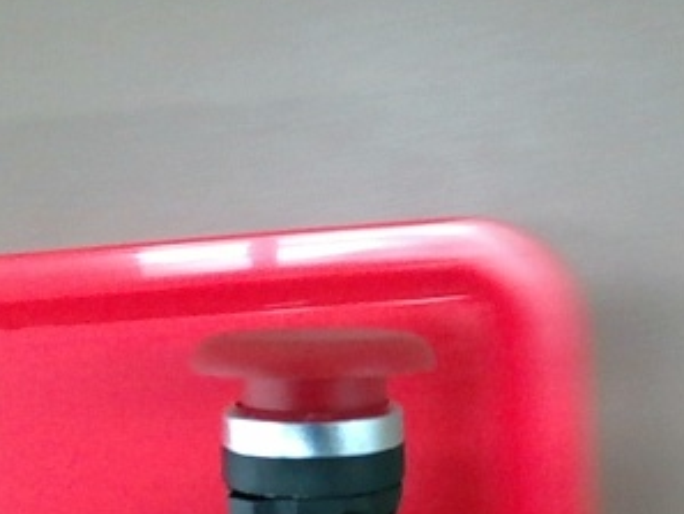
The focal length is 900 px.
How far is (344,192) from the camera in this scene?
288 mm

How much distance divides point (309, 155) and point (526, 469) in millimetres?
119

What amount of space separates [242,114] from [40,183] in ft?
0.225

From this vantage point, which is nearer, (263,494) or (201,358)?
(263,494)

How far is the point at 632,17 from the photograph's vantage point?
28.2 centimetres

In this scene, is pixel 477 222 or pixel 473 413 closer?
pixel 477 222

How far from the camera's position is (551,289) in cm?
25.7

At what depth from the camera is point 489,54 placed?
0.285m

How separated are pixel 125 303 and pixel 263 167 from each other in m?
0.061

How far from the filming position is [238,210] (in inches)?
11.40

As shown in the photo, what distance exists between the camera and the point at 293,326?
289mm

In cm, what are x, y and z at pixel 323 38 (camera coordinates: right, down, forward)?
(-0.5, -6.6, 28.8)

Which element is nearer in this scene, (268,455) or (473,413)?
(268,455)

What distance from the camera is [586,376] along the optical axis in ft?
0.932

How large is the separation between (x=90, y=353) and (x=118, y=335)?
1.1cm

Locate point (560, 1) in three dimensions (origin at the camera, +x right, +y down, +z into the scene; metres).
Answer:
(0.067, -0.077, 0.284)

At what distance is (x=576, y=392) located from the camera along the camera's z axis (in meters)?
0.259
